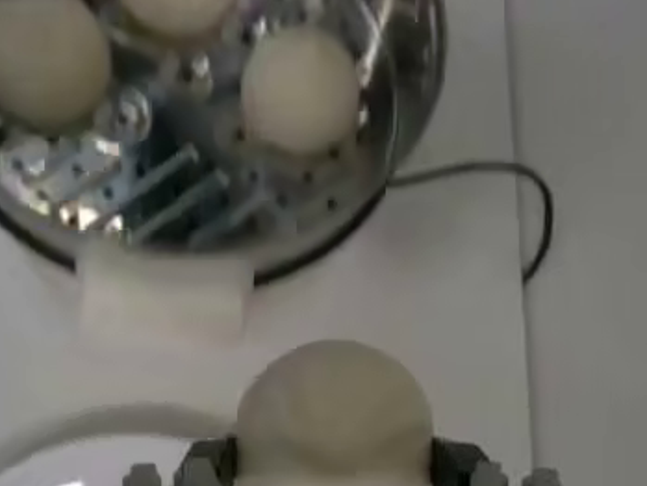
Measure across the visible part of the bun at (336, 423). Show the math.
Real size ~ 7.4 cm
Opposite edges: (236, 423), (432, 423)
Size in the image = 432 - 236 = 196 px
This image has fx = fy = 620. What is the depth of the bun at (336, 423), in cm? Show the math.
Depth = focal length * real size / size in the image = 620 * 7.4 / 196 = 23.4 cm
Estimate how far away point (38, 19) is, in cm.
33.4
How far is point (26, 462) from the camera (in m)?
0.423
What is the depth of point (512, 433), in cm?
52.4
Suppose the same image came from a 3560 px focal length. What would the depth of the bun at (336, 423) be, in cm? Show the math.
Depth = focal length * real size / size in the image = 3560 * 7.4 / 196 = 134.4 cm
